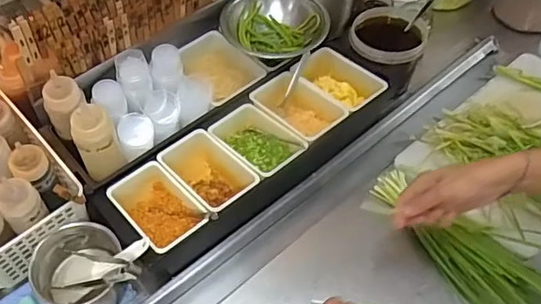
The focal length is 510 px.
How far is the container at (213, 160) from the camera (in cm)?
77.0
